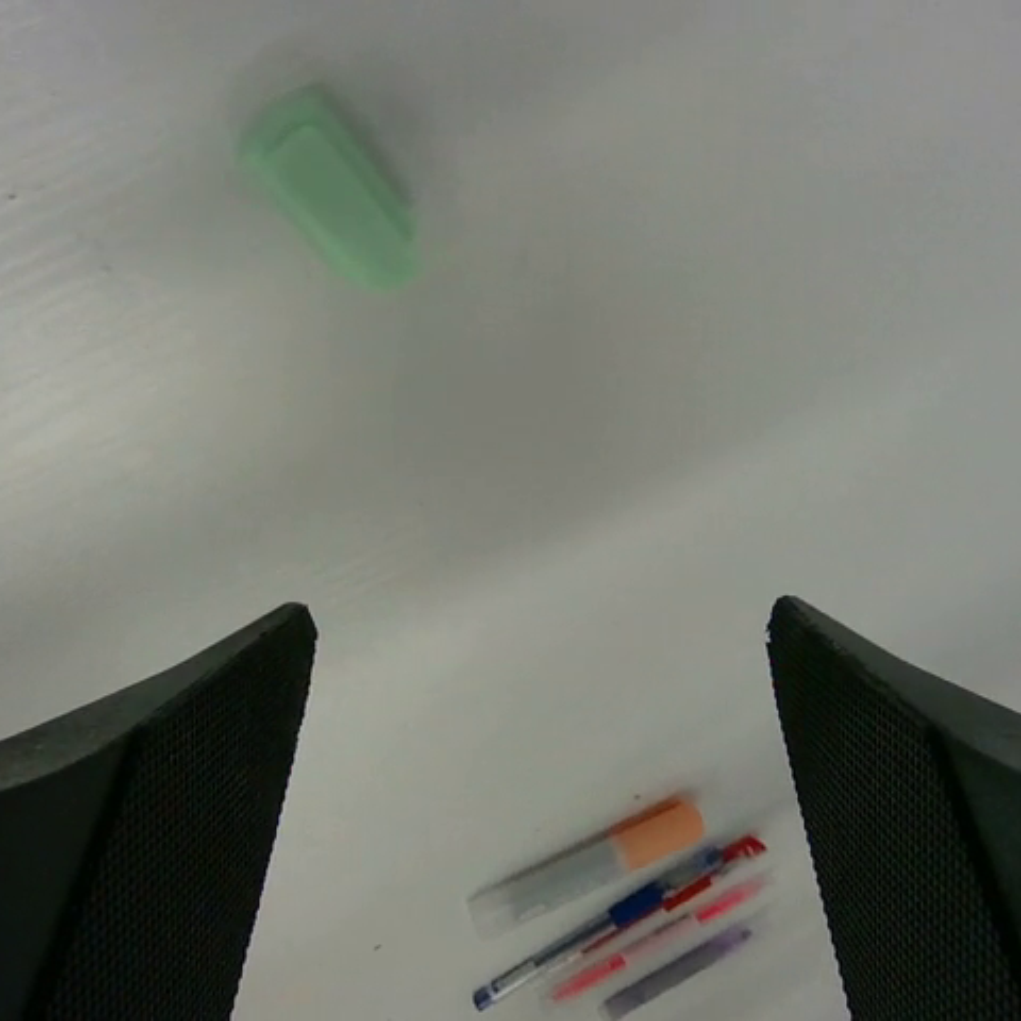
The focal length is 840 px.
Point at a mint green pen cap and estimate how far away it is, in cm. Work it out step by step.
Location: (303, 154)
Edges: (296, 225), (376, 165)
Size in pixels = sqrt((376 - 296)**2 + (225 - 165)**2) = 100 px
Actual size ~ 2.3 cm
Distance from the camera = focal length * actual size / size in pixels = 840 * 2.3 / 100 = 19.3 cm
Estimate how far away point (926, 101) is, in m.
0.25
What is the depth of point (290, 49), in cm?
17.9
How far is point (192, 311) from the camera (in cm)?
20.1
